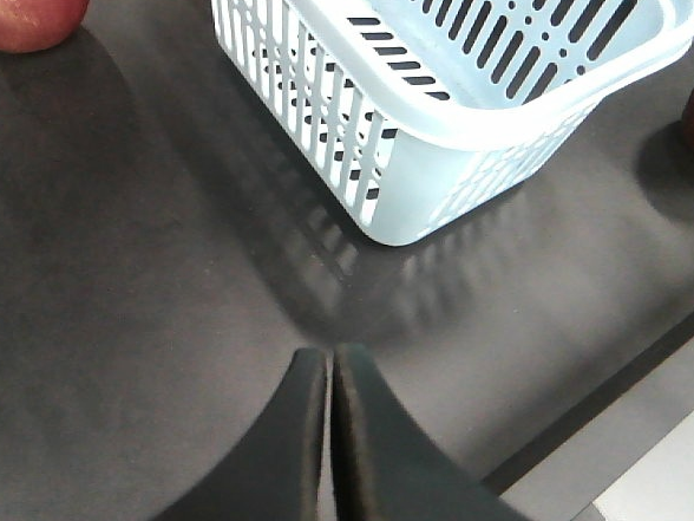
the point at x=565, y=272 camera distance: 38.0 cm
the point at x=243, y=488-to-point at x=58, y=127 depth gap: 30.2 cm
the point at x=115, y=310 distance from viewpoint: 31.8 cm
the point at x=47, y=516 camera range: 26.5 cm
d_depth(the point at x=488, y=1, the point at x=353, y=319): 6.2 cm
